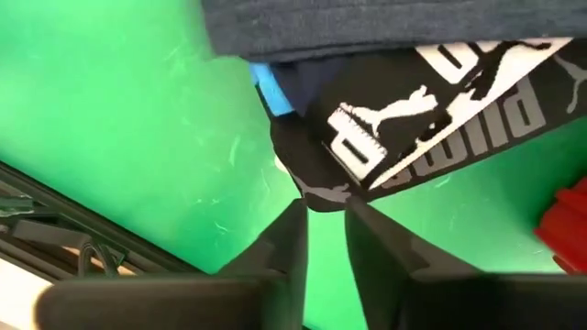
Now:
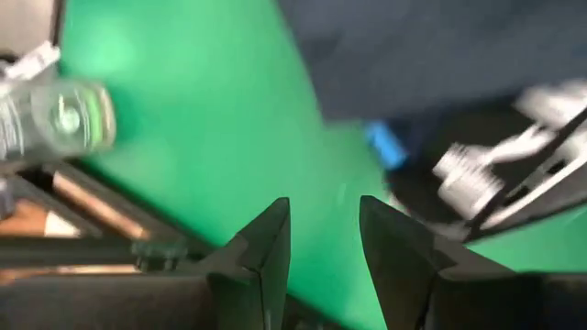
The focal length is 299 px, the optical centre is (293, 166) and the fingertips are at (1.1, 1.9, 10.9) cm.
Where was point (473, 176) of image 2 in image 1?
[364, 136]
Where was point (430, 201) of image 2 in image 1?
[318, 162]
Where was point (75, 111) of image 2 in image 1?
out of view
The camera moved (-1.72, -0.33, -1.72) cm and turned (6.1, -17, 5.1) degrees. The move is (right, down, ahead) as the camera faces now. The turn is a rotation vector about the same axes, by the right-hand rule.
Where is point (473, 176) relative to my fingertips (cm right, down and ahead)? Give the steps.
Same point in image 1: (364, 136)
Lens distortion: too large to triangulate
Depth by eye: about 12.5 cm
Right of the camera = (x - centre x) * depth / focal length = (473 - 293) * 12.5 / 299 = 7.5 cm
Down from the camera = (y - centre y) * depth / focal length = (176 - 166) * 12.5 / 299 = 0.4 cm
Offset = (right, down, depth) - fingertips = (7.5, 0.4, 12.5) - (1.1, 1.9, 10.9) = (6.4, -1.5, 1.6) cm
Between the fingers? no
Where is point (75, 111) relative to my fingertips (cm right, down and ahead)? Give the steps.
Same point in image 1: out of view, so can't triangulate
Depth by eye: about 26.5 cm
Right of the camera: about -19.6 cm
Down from the camera: about -4.9 cm
Offset = (right, down, depth) - fingertips = (-19.6, -4.9, 26.5) - (1.1, 1.9, 10.9) = (-20.7, -6.8, 15.6) cm
Between the fingers? no
